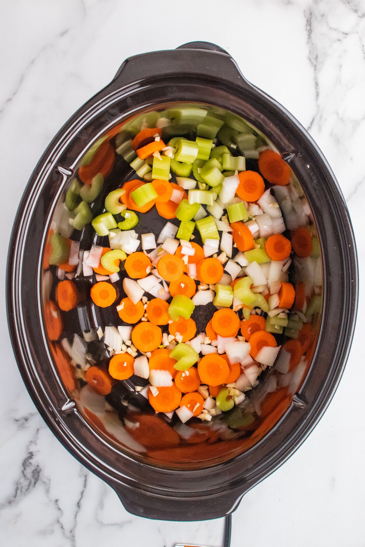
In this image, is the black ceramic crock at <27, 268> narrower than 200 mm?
no
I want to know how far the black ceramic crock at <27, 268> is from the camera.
approx. 0.348 m
